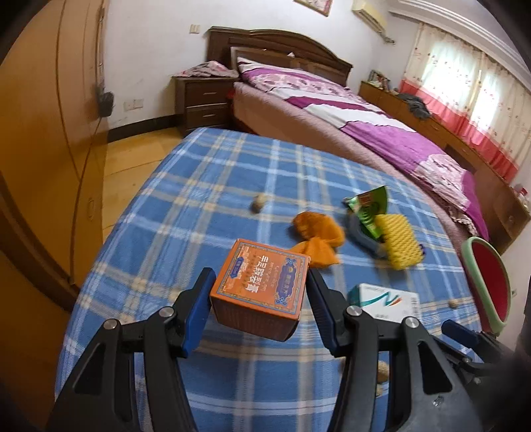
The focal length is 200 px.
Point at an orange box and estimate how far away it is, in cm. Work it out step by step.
Pixel: (257, 293)
Opposite edges: (216, 278), (302, 300)
Size in pixels = √((302 - 216)² + (300 - 278)²) = 89 px
True size ≈ 4.6 cm
Depth = focal length × true size / size in pixels = 200 × 4.6 / 89 = 10.3 cm
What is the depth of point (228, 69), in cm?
143.3
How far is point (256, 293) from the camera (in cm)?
10.0
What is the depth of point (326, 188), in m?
0.311
